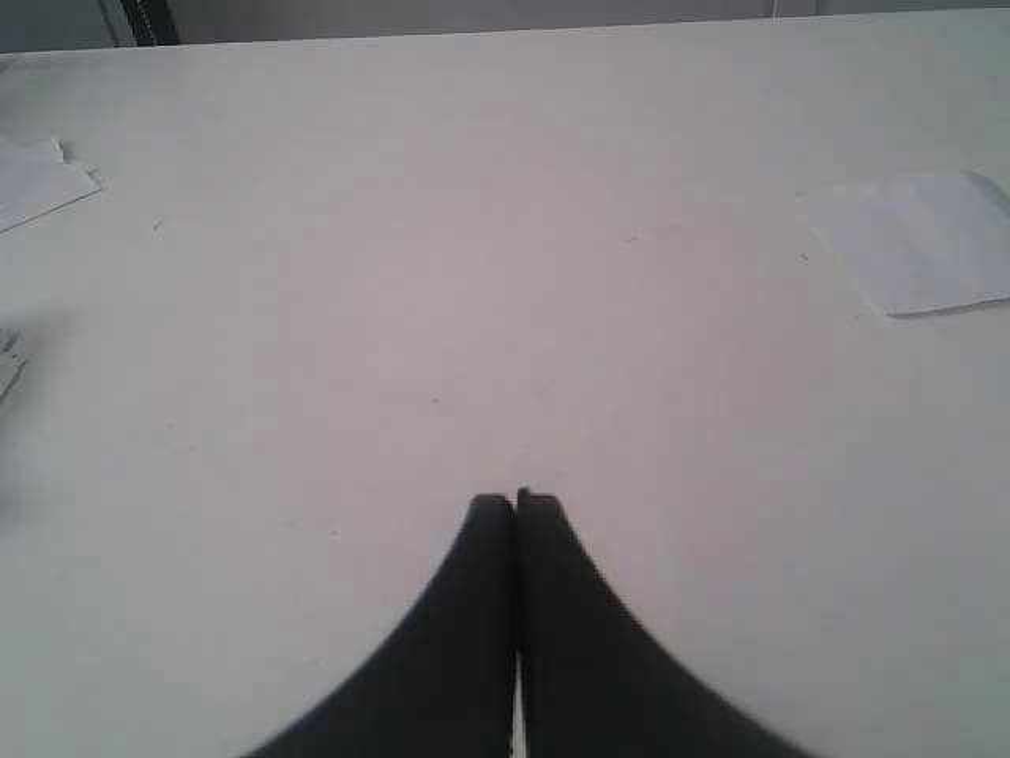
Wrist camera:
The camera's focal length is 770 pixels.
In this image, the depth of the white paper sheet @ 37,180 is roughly 513 mm.
